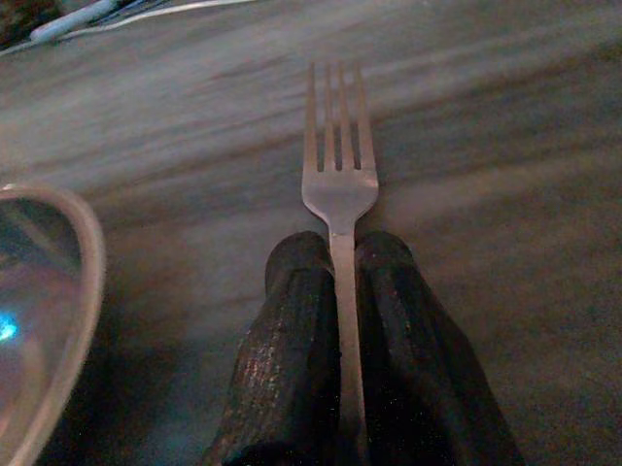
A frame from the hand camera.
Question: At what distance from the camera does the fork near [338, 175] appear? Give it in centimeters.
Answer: About 13.0 cm.

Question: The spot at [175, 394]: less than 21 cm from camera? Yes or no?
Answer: Yes.

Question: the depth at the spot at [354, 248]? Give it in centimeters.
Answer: About 11.3 cm.

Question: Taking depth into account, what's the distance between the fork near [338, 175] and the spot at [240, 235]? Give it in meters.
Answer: About 0.038 m.

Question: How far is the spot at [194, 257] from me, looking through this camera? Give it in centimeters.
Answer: About 12.7 cm.

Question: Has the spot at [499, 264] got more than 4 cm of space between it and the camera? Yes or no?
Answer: Yes.

